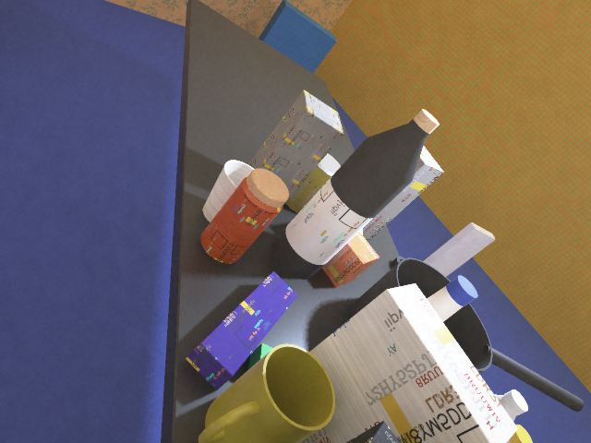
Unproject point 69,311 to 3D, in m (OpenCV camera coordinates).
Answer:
(-0.686, 0.274, 1.332)

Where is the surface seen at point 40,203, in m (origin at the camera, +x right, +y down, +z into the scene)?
(-0.888, -0.063, 1.524)

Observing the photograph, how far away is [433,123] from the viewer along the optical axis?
0.565 metres

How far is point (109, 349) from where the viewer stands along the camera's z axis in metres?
1.329

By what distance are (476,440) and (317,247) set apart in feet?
1.171

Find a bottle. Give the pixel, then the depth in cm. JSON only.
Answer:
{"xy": [352, 197], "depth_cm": 60.9}

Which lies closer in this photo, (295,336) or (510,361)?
(295,336)

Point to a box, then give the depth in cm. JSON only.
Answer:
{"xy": [299, 141], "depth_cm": 68.4}

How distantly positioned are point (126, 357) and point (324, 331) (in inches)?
36.37

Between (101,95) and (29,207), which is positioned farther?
(101,95)

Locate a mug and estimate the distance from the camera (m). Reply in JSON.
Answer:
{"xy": [289, 390], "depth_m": 0.470}

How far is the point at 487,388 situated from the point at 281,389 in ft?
0.680

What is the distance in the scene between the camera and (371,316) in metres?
0.417

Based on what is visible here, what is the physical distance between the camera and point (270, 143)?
2.405ft

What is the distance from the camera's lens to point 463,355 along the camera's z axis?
0.409m

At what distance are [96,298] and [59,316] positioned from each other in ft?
0.425

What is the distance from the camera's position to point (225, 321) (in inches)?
19.91

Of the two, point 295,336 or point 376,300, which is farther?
point 295,336

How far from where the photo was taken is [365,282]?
0.818 meters

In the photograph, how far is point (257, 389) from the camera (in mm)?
392
